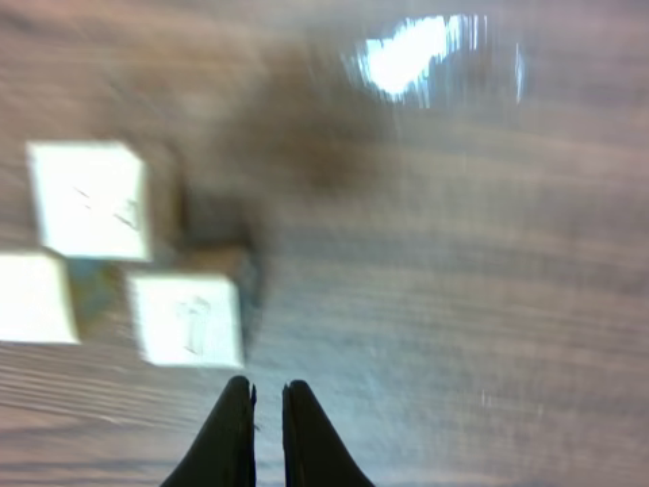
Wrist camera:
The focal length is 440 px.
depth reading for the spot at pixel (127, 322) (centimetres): 15.2
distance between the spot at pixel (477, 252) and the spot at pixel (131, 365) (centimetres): 12.8
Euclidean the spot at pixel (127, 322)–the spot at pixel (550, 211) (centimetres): 14.4
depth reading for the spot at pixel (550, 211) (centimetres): 13.7
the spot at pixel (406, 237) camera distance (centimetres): 14.1
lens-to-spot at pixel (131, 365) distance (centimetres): 15.7
